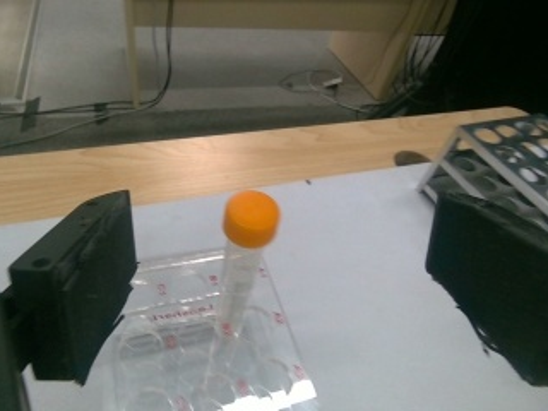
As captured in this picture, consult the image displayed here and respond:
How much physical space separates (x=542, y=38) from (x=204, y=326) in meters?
1.339

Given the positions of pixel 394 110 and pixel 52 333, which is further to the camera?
pixel 394 110

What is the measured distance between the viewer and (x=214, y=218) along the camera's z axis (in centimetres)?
28.8

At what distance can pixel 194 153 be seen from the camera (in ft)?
1.206

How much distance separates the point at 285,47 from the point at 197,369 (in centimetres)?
225.1

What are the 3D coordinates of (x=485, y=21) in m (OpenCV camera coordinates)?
(0.672, -0.589, 1.240)

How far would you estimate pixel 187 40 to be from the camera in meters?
2.010

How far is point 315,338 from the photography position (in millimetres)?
239

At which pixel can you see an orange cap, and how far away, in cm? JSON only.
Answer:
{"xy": [250, 220], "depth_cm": 13.5}

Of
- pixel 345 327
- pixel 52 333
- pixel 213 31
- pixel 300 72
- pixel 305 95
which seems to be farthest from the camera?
pixel 213 31

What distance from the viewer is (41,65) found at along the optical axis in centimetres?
160.1

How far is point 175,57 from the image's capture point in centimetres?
185.7

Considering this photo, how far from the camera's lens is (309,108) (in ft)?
5.695

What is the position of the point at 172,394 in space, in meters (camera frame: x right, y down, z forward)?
(-0.038, 0.071, 0.136)

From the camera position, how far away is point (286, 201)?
0.316 metres

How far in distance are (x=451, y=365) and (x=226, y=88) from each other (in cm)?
166.2

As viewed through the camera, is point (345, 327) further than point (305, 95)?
No

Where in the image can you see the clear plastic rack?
[223,360]

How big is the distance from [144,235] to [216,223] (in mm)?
54
